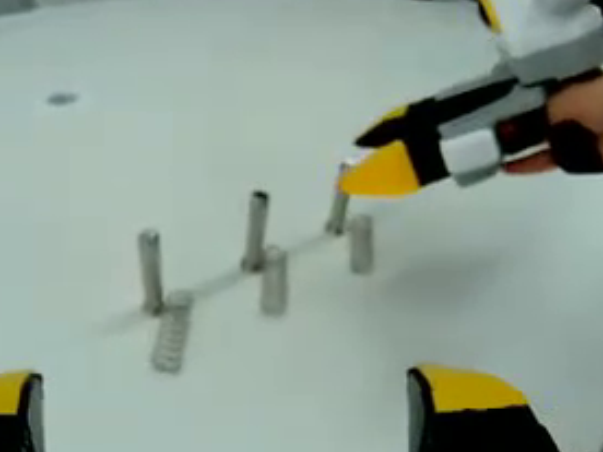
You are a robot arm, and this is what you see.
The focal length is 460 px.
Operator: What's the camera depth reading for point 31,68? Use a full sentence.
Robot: In camera coordinates, point 31,68 has a depth of 556 mm.
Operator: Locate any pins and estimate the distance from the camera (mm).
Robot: 258,230, 289 mm
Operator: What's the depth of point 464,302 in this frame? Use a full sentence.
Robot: Point 464,302 appears at a camera distance of 309 mm.
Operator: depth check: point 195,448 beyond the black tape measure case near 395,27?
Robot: This image doesn't seem to have a black tape measure case in it.
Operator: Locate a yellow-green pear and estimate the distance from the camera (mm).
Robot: I'd need a view that shows the yellow-green pear, and this one doesn't.
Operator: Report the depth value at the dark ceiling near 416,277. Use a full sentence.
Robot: I can't tell, because I don't see any dark ceiling.
